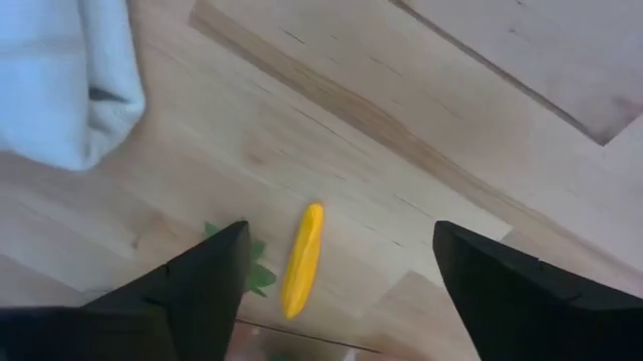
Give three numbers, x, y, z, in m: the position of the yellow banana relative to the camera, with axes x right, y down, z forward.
(-0.007, 0.036, 0.152)
